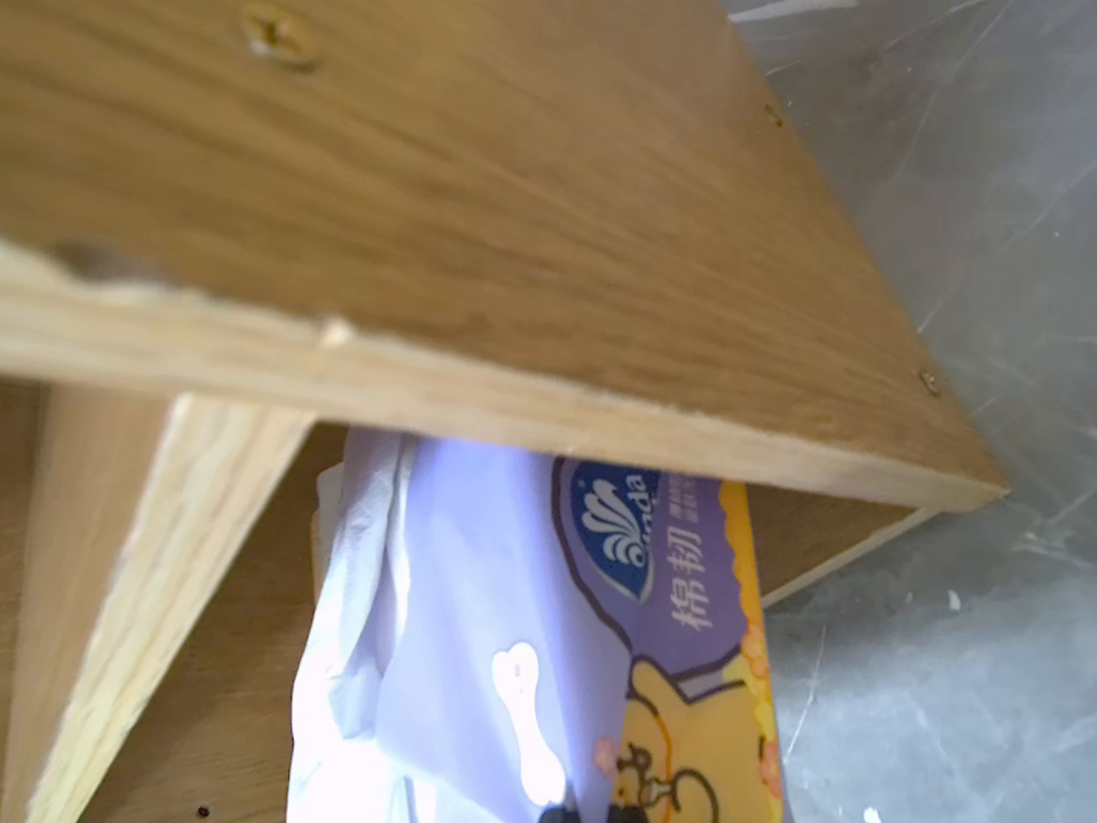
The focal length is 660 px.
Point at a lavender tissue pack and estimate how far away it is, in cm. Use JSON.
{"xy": [514, 646], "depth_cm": 10.1}
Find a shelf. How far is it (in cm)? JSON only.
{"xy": [333, 176], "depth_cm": 6.2}
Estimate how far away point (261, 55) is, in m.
0.063
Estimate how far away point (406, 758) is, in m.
0.111
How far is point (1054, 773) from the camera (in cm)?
15.1
